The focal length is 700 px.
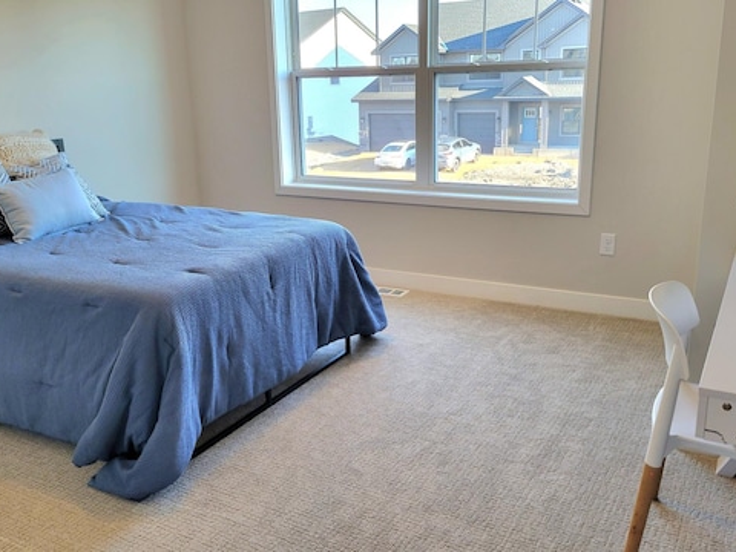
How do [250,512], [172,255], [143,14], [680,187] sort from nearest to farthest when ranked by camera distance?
[250,512]
[172,255]
[680,187]
[143,14]

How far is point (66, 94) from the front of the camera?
3.91 metres

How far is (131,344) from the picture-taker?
85.5 inches

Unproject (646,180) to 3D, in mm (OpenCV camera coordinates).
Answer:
(1400, -482, 3567)

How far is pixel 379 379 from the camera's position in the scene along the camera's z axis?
3.05 metres

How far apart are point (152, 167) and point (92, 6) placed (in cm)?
102

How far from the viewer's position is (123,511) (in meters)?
2.14

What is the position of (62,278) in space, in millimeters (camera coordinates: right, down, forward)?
(-1061, 8, 2398)

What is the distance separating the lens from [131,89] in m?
4.30

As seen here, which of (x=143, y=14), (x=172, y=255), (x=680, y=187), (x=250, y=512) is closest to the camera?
(x=250, y=512)

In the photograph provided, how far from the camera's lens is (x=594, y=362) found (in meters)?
3.18

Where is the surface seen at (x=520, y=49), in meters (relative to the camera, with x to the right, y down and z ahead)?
(0.83, -1.23, 3.82)

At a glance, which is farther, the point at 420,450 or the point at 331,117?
the point at 331,117

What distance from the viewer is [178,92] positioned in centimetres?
467

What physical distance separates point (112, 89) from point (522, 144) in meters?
2.44

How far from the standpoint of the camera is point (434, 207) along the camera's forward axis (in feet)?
13.7

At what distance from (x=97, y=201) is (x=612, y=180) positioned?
2.60 m

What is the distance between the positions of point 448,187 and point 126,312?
241 cm

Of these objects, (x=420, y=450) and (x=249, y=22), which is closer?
(x=420, y=450)

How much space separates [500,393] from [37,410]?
1.77 m

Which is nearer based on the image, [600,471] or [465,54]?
[600,471]

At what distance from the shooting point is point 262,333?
105 inches

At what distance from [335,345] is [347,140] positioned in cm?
159
